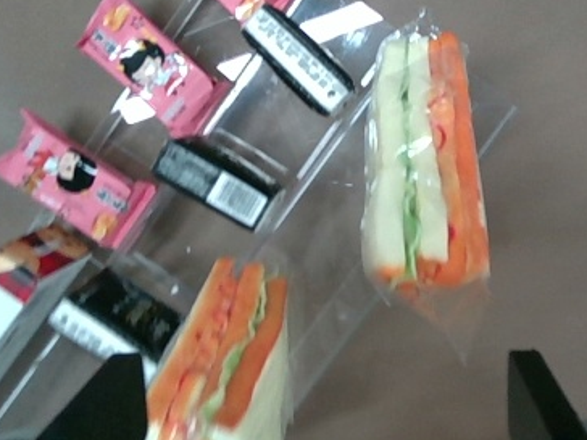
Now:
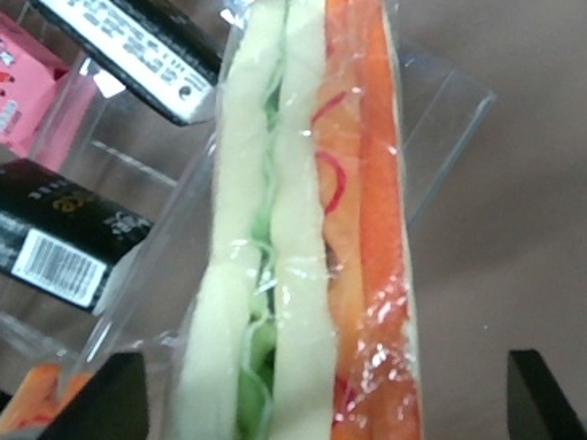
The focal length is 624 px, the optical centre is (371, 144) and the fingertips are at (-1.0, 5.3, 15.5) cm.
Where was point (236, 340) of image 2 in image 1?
[400, 201]
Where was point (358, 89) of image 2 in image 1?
[451, 93]
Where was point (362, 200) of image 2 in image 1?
[455, 145]
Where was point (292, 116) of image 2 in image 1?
[416, 104]
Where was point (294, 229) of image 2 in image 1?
[421, 157]
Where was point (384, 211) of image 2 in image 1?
[467, 152]
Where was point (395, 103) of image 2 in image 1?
[470, 102]
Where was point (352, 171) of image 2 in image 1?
[450, 132]
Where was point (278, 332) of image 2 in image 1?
[418, 201]
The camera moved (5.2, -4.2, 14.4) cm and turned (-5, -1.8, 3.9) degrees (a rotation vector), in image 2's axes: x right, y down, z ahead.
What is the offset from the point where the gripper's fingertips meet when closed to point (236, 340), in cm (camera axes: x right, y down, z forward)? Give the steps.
Same point in image 1: (400, 201)
Lens distortion: small
Without the rotation = (400, 201) rotated by (5, 1.8, -3.9) degrees = (421, 144)
Parallax in y = 144 - 340 = -196 px
Pixels from centre = 144 - 144 = 0 px
Depth = (focal length · move down - pixels from centre · move ahead) / parallax = (624 · (-4.2) - 0 · 14.4) / (-196) = (-2620.8 - 0) / (-196) = -2620.8 / (-196) = 13.4 cm
Right of the camera = (x - centre x) · depth / focal length = (236 - 371) · 13.4 / 624 = -2.9 cm
Down from the camera = (y - centre y) · depth / focal length = (340 - 144) · 13.4 / 624 = 4.2 cm
Offset = (right, down, depth) - fingertips = (-2.9, 4.2, 13.4) - (-1.0, 5.3, 15.5) = (-1.9, -1.1, -2.1) cm
If I closed now, would that point be between the fingertips? maybe
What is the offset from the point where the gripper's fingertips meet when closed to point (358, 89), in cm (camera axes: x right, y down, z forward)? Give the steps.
Same point in image 1: (451, 93)
Lens distortion: small
Without the rotation = (451, 93) rotated by (5, 1.8, -3.9) degrees = (466, 31)
Parallax in x = 466 - 358 = 108 px
Pixels from centre = 466 - 371 = 95 px
Depth = (focal length · move right - pixels from centre · move ahead) / parallax = (624 · 5.2 - 95 · 14.4) / 108 = (3244.8 - 1368) / 108 = 1876.8 / 108 = 17.4 cm
Right of the camera = (x - centre x) · depth / focal length = (358 - 371) · 17.4 / 624 = -0.4 cm
Down from the camera = (y - centre y) · depth / focal length = (89 - 144) · 17.4 / 624 = -1.5 cm
Offset = (right, down, depth) - fingertips = (-0.4, -1.5, 17.4) - (-1.0, 5.3, 15.5) = (0.6, -6.8, 1.9) cm
If I closed now, would that point be between the fingertips? no
